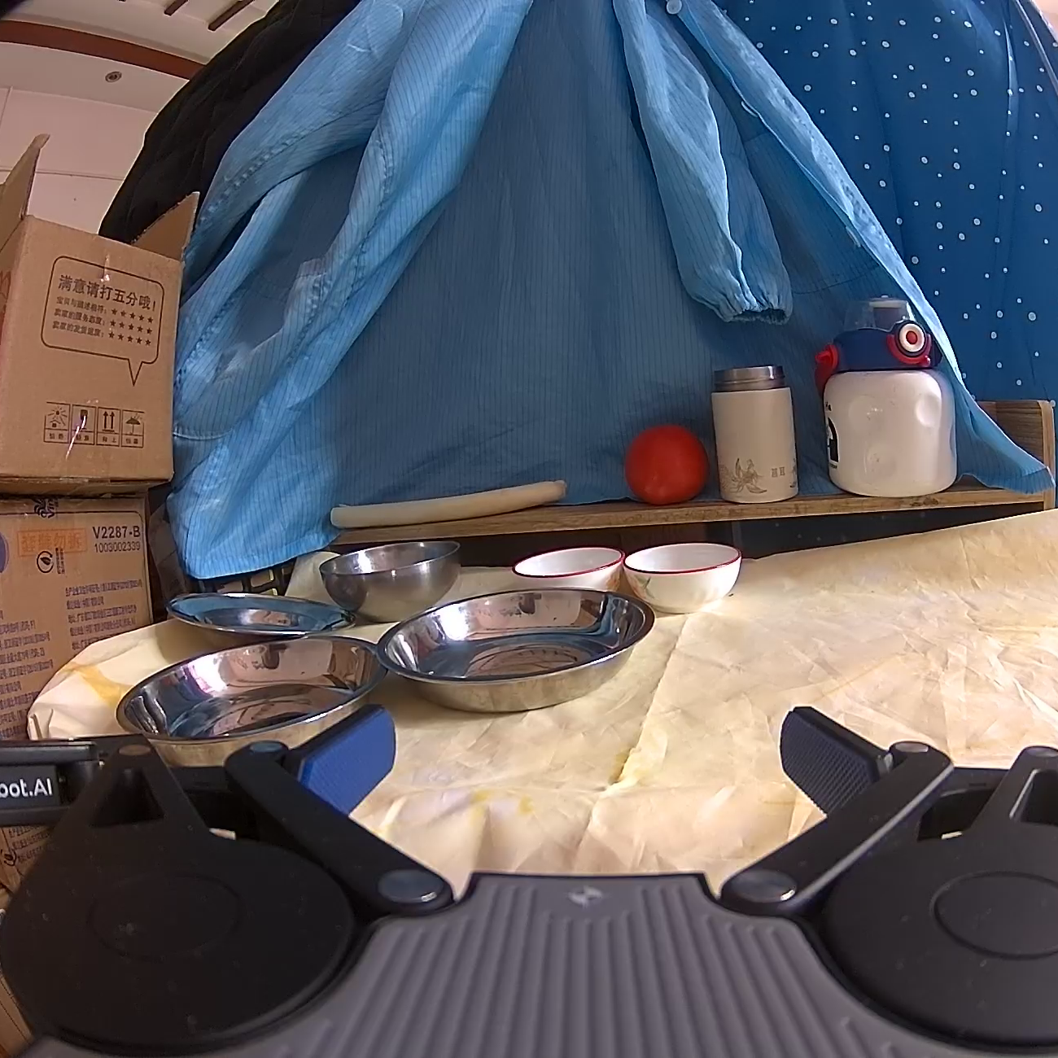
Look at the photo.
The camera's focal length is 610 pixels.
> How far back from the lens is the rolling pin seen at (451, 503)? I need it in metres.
Its depth is about 0.540 metres.
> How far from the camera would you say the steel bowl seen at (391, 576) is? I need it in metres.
I'd say 0.452 metres.
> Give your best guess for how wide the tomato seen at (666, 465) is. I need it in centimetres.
7.1 centimetres wide.
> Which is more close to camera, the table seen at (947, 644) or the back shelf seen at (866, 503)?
The table sits closer.
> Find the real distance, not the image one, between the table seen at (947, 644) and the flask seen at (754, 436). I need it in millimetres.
Close to 222 millimetres.
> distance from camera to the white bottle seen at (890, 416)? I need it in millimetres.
Estimated at 399 millimetres.
